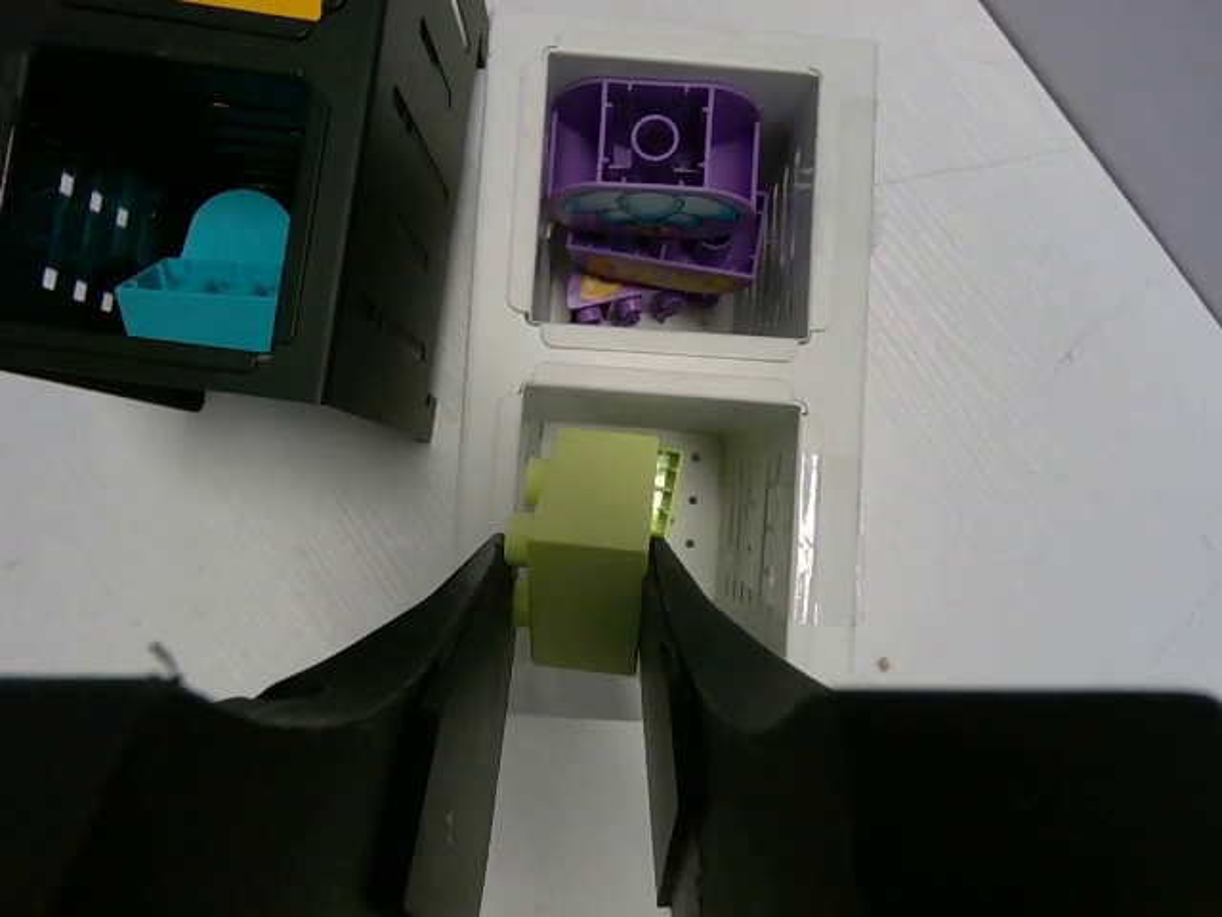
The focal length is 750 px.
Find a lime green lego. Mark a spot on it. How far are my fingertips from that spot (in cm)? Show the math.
Where the fingertips would meet: at (579, 553), depth ≈ 14.9 cm
Lime green lego: at (583, 543), depth ≈ 12.1 cm
Forward = object depth − fingertip depth = 12.1 − 14.9 = -2.8 cm
Right of the fingertips ≈ 0.2 cm
Down from the fingertips ≈ -0.5 cm
Distance = √(forward² + right² + down²) = √((-2.8)² + 0.2² + (-0.5)²) = 2.9 cm
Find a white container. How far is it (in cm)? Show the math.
Location: (753, 386)
Opposite edges: (471, 333), (863, 360)
Size in pixels = √((863 − 471)² + (360 − 333)²) = 393 px
Actual size ≈ 10.4 cm
Depth = focal length × actual size ÷ size in pixels = 750 × 10.4 ÷ 393 = 19.8 cm
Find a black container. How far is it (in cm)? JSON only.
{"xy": [142, 106], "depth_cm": 22.2}
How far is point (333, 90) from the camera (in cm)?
19.8
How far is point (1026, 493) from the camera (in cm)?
33.1
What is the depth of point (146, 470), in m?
0.320
